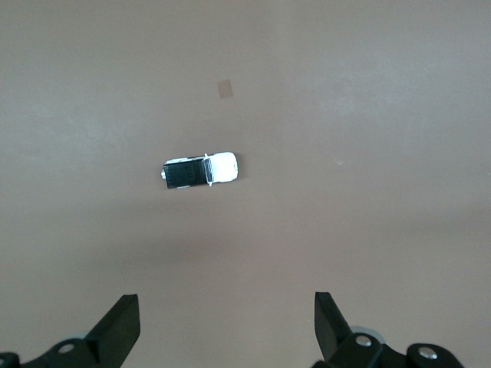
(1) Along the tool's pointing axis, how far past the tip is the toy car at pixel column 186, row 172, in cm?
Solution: Close to 36.2 cm.
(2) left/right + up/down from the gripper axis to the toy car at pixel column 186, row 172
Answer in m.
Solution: Go 0.097 m to the left and 0.057 m up.
